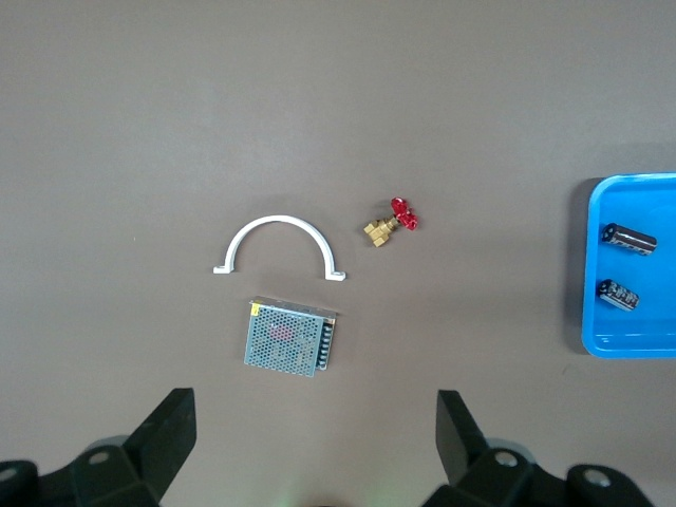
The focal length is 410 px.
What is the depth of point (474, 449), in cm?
11.4
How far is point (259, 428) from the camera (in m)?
0.68
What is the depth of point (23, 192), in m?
0.64
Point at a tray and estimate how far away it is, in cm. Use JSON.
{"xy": [635, 337], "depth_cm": 60.9}
